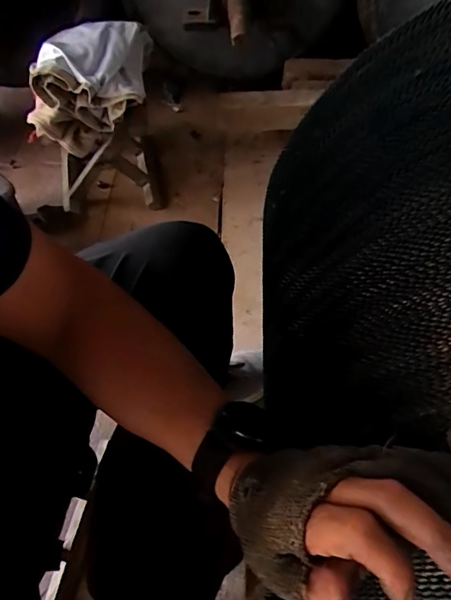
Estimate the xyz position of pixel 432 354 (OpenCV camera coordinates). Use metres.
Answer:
(0.137, 0.036, 0.310)

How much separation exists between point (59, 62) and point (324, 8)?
2.485 ft

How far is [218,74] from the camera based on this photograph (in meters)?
1.323

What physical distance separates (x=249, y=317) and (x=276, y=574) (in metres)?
0.791

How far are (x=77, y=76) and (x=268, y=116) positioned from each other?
19.53 inches

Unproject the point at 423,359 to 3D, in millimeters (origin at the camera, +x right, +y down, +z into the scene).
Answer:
(132, 40, 314)

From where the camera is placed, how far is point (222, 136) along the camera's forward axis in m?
1.326

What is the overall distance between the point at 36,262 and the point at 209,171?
3.271 feet

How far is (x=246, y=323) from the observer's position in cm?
104.6

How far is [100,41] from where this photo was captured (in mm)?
966

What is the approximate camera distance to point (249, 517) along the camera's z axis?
0.299m

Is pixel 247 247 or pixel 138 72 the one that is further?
pixel 247 247

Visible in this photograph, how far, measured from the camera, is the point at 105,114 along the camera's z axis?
38.03 inches

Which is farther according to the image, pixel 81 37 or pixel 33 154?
pixel 33 154

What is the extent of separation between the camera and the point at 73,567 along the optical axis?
0.758 metres

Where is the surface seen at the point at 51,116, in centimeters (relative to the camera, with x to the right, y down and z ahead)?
(-34.5, -36.5, 93.5)

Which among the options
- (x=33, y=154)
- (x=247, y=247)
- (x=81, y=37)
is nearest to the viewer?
(x=81, y=37)

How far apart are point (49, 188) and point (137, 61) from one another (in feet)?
1.662

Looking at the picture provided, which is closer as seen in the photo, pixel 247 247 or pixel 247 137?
pixel 247 247

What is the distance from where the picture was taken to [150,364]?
0.373 m

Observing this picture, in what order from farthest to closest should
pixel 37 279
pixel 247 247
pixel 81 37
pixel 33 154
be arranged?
pixel 33 154
pixel 247 247
pixel 81 37
pixel 37 279

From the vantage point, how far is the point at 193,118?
4.546 feet

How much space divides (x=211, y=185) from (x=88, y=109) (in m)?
0.416
